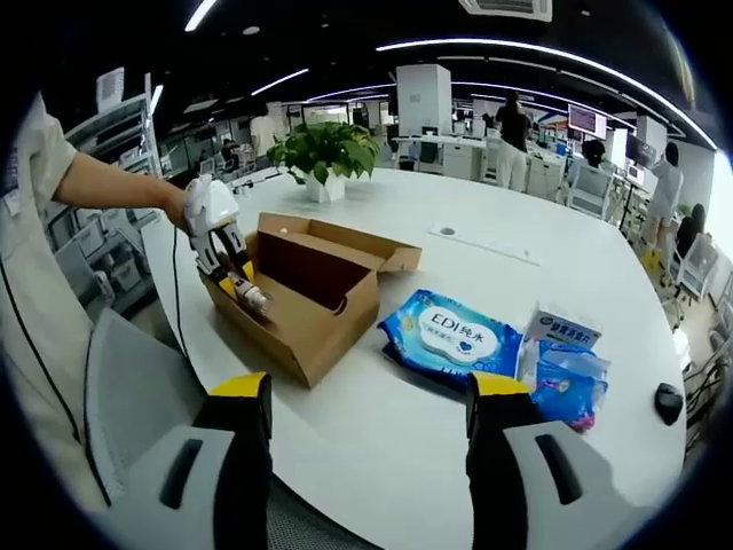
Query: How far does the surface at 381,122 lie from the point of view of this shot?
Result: Roughly 5.278 m
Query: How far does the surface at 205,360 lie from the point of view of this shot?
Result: Roughly 0.299 m
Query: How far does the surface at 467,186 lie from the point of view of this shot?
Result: Roughly 0.914 m
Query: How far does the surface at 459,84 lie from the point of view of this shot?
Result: Roughly 4.470 m
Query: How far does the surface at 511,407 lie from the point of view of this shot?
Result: Roughly 0.069 m
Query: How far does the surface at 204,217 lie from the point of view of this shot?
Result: Roughly 0.253 m
